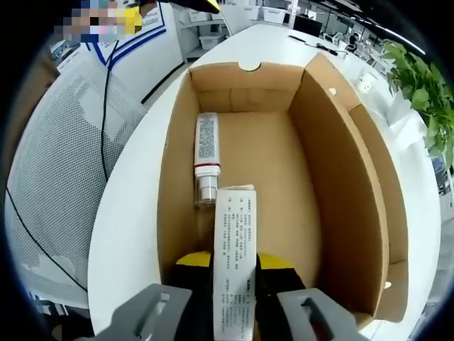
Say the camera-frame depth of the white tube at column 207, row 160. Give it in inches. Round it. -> 6 in
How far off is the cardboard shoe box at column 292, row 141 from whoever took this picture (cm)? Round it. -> 20 cm
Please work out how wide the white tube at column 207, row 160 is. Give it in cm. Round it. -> 3 cm
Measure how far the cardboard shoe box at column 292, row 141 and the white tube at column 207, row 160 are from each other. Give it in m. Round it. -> 0.12 m
